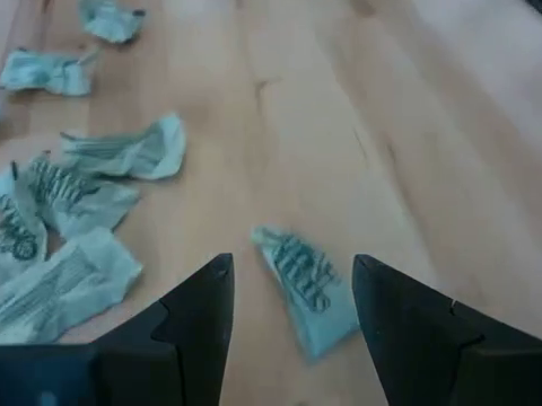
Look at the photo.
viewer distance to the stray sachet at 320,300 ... 12.0 cm
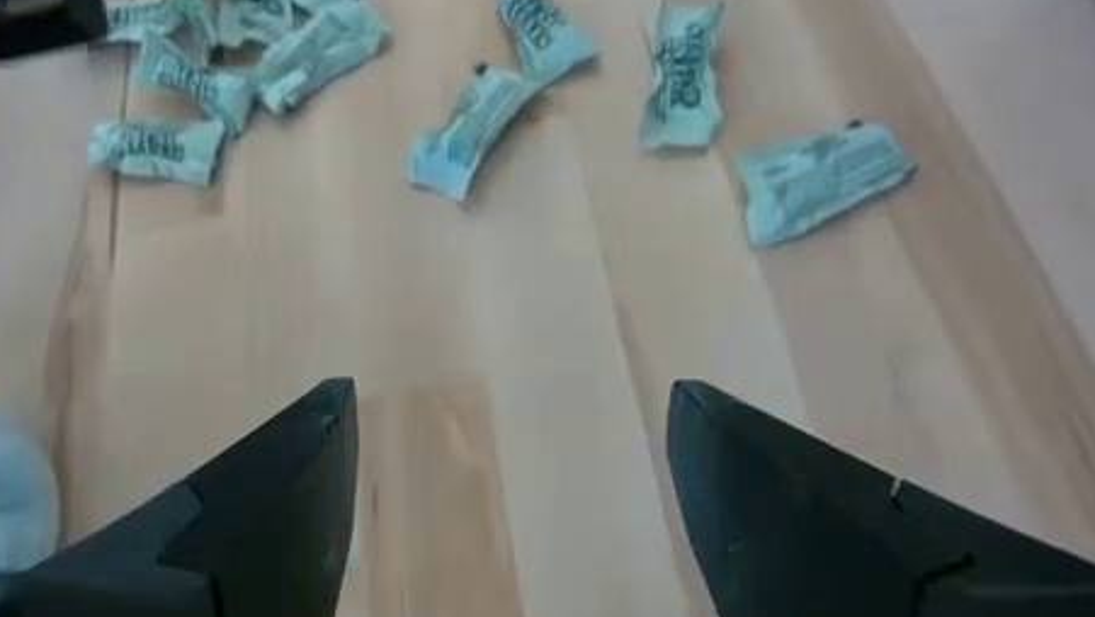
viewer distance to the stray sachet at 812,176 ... 24.6 cm
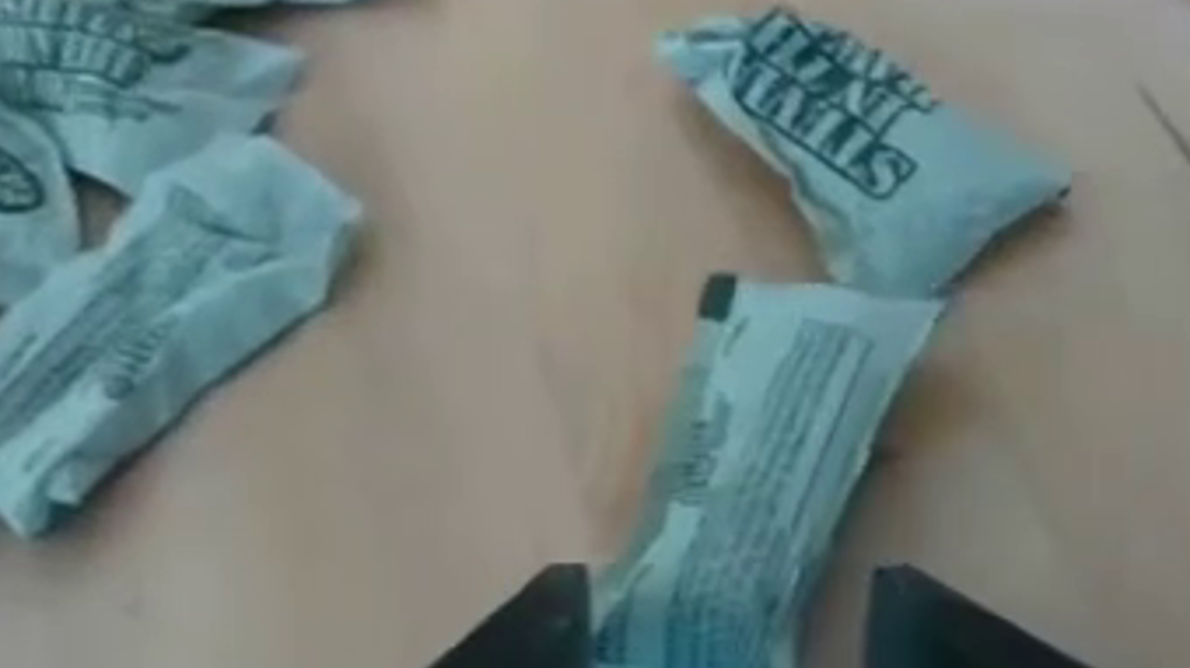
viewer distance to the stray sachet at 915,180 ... 12.4 cm
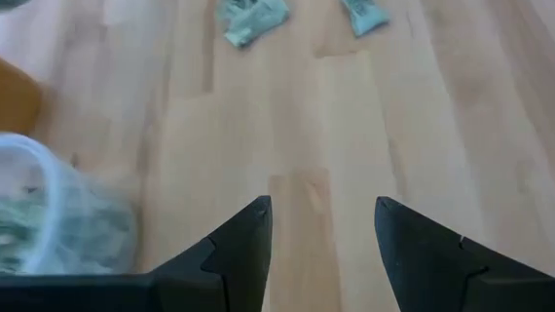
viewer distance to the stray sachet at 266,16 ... 27.3 cm
